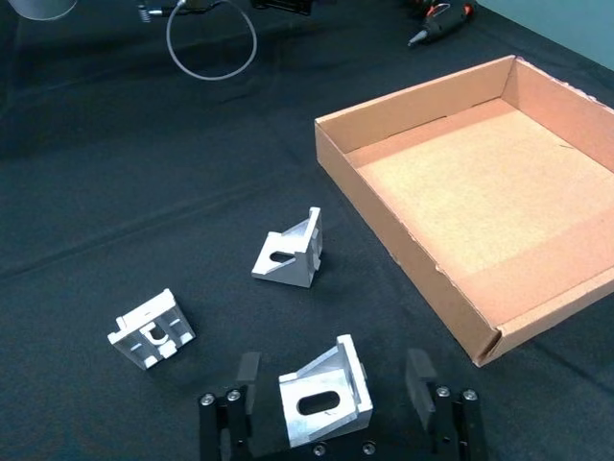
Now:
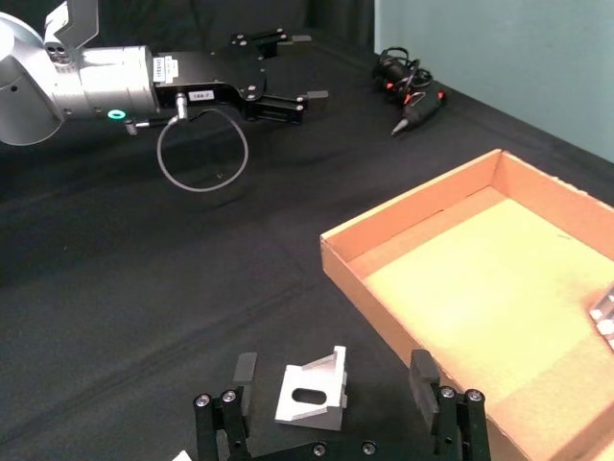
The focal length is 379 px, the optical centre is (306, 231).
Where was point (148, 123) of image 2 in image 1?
[160, 11]
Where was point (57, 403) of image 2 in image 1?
[64, 248]
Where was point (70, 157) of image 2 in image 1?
[89, 52]
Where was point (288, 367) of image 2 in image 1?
[270, 234]
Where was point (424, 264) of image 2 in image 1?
[417, 162]
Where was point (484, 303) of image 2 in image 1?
[469, 198]
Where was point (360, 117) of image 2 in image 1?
[379, 29]
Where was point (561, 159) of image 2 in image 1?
[584, 77]
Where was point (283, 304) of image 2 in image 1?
[274, 186]
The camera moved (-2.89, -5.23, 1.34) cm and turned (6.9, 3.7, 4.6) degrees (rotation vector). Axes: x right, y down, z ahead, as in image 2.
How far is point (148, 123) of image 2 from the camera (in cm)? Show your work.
In image 1: (160, 11)
Lens distortion: small
With the camera's turn undone = (160, 11) rotated by (-6.9, -3.7, -4.6) degrees = (126, 76)
Parallax in y = 76 - 123 = -47 px
Pixels from centre = 76 - 231 = -155 px
Depth = (focal length · move down - pixels from centre · move ahead) / parallax = (379 · (-5.23) - (-155) · 1.34) / (-47) = (-1982.17 - (-207.7)) / (-47) = -1774.47 / (-47) = 37.8 cm
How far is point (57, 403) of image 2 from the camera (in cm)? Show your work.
In image 1: (64, 248)
Lens distortion: small
With the camera's turn undone = (64, 248) rotated by (-6.9, -3.7, -4.6) degrees = (28, 318)
Parallax in y = 318 - 403 = -85 px
Pixels from centre = 318 - 231 = 87 px
Depth = (focal length · move down - pixels from centre · move ahead) / parallax = (379 · (-5.23) - 87 · 1.34) / (-85) = (-1982.17 - 116.58) / (-85) = -2098.75 / (-85) = 24.7 cm
